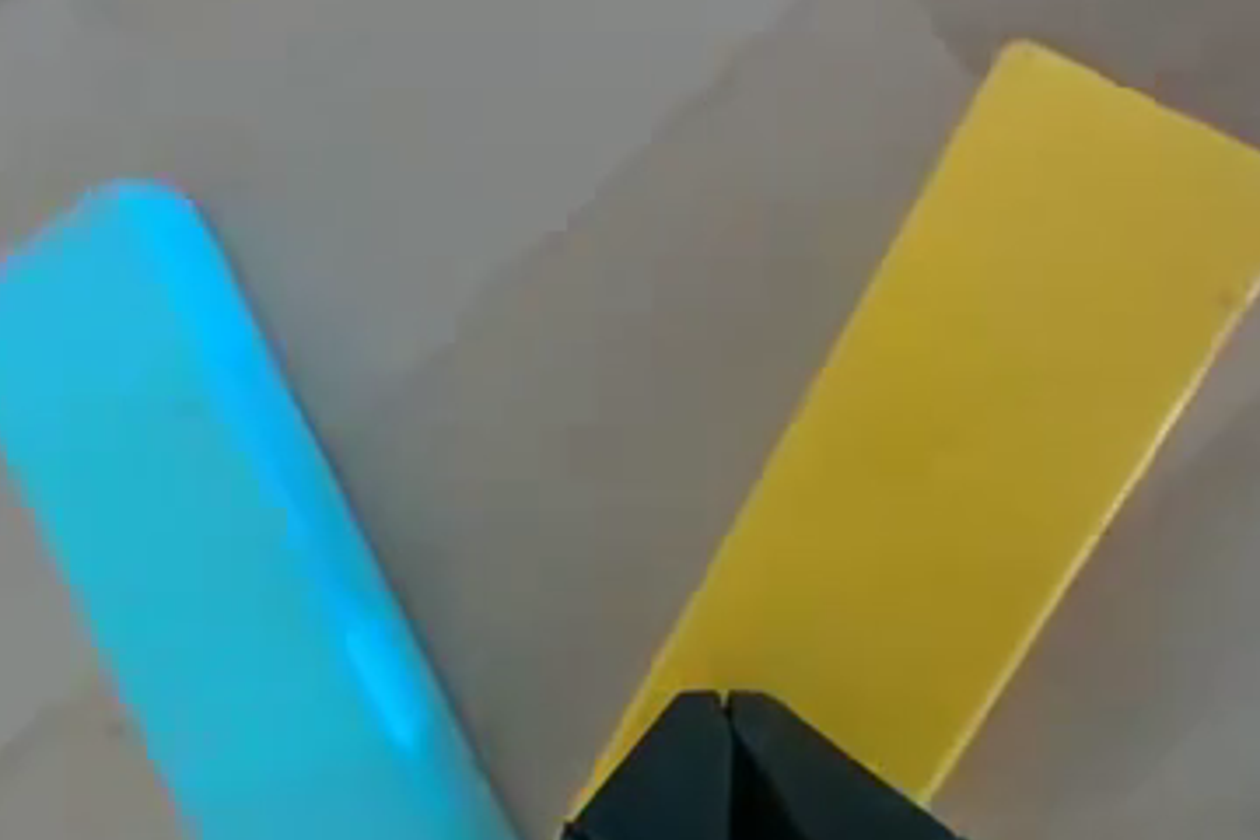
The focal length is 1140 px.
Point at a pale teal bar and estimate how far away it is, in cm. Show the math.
Position in the image: (155, 442)
Edges: (103, 653), (354, 528)
Apparent span = √((354 − 103)² + (653 − 528)²) = 280 px
Real span ≈ 3.6 cm
Distance = focal length × real span ÷ apparent span = 1140 × 3.6 ÷ 280 = 14.7 cm
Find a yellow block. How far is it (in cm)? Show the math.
Position in the image: (1097, 232)
Edges: (803, 407), (1075, 566)
Apparent span = √((1075 − 803)² + (566 − 407)²) = 315 px
Real span ≈ 2.9 cm
Distance = focal length × real span ÷ apparent span = 1140 × 2.9 ÷ 315 = 10.5 cm
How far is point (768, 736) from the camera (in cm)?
9.4
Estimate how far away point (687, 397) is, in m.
0.125
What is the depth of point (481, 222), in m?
0.129
